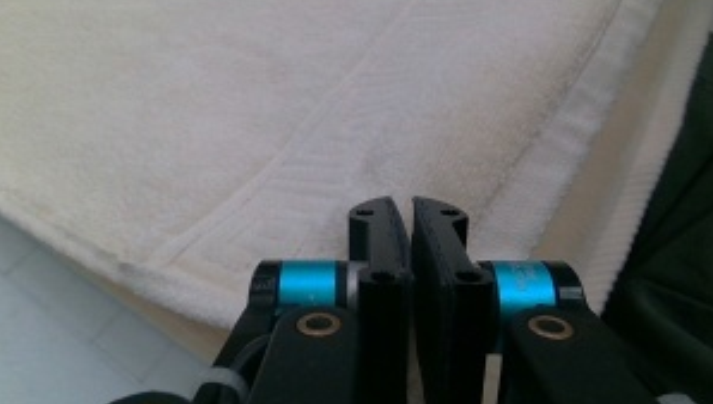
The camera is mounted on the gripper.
What's the distance between the spot at pixel (149, 173) and the spot at pixel (644, 221) (cm)?
Answer:
25.0cm.
If you measured from the camera, would the spot at pixel (254, 151) or the spot at pixel (699, 216) be closer?
Answer:
The spot at pixel (254, 151).
is the spot at pixel (472, 161) behind the spot at pixel (644, 221) depth-wise
(Y/N)
Answer:
N.
